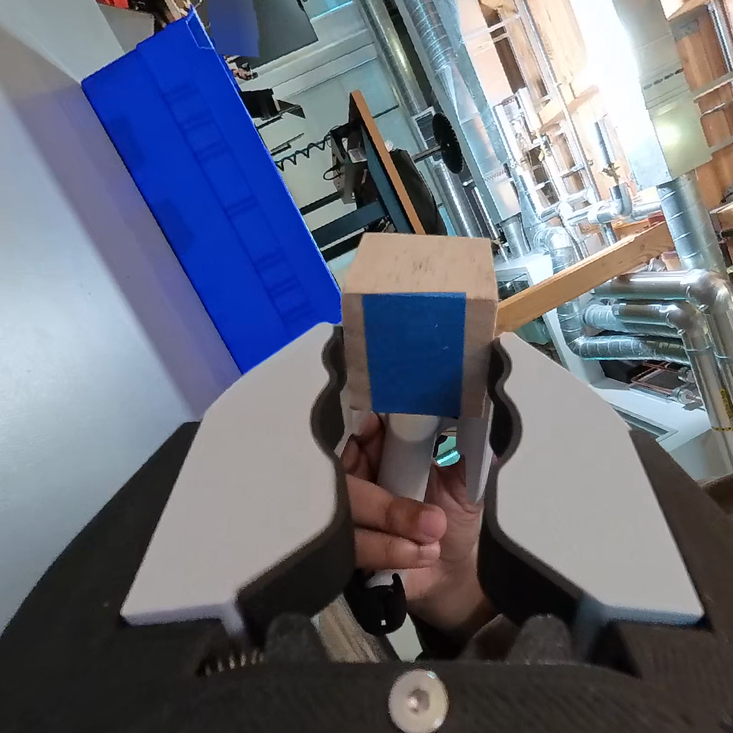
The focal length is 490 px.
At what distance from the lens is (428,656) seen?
1.325 ft

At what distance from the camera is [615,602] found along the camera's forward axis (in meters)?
0.060

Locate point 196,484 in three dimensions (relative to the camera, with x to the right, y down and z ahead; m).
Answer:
(-0.027, 0.019, 0.084)

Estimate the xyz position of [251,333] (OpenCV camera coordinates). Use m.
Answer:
(-0.090, -0.026, 0.413)

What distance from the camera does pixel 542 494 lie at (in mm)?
75

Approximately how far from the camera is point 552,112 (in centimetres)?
413.0

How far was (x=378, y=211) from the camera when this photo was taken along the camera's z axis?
182.4cm

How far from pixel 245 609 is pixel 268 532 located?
11 millimetres

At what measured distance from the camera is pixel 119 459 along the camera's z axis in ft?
0.655

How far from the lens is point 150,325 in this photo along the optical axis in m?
0.293

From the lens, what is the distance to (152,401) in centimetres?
24.9

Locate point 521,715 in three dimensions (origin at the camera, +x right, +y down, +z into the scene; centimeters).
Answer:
(1.6, 3.5, 4.7)

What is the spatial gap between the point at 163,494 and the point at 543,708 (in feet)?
0.204

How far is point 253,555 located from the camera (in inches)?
2.79
